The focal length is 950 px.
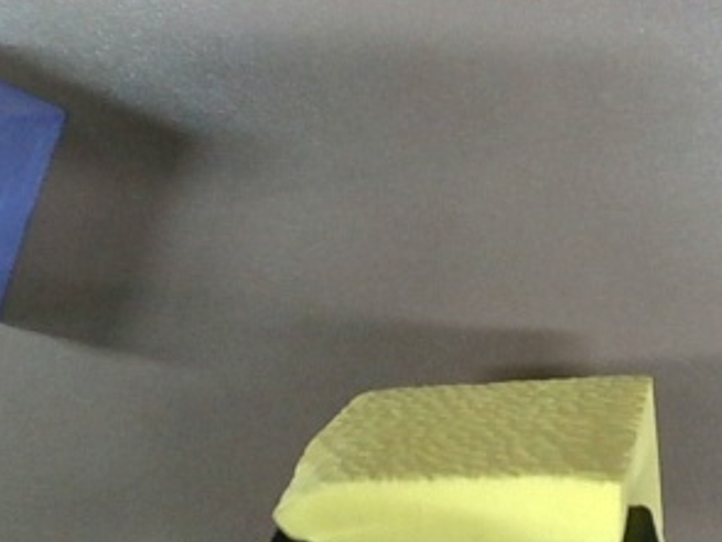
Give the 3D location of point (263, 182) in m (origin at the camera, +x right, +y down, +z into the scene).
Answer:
(-0.023, -0.022, 0.237)

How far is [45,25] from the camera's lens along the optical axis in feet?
0.804

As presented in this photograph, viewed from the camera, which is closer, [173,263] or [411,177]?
[411,177]

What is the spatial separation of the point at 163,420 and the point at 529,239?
0.105m

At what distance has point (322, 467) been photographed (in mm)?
150

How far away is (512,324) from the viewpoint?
0.226 metres

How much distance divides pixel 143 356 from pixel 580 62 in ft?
0.431

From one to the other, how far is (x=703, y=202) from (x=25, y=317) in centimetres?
17.2

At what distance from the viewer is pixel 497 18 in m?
0.214

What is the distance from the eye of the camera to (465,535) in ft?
0.446

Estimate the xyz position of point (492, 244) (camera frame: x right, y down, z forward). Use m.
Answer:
(0.031, -0.006, 0.223)

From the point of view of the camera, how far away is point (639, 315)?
0.217 metres

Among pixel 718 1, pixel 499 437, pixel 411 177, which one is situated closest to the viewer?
pixel 499 437

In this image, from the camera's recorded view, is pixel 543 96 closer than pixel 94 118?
Yes

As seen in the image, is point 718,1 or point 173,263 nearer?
point 718,1

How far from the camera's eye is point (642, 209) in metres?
0.212

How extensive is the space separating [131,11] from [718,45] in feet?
0.459

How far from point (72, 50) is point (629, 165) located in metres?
0.138

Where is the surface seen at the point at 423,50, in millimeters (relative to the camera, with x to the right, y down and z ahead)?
(15, -52, 220)

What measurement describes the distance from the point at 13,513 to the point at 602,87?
18.9 cm

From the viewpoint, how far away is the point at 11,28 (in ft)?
0.813

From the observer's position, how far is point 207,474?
0.254 metres

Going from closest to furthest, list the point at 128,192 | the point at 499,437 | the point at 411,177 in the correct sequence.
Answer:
1. the point at 499,437
2. the point at 411,177
3. the point at 128,192
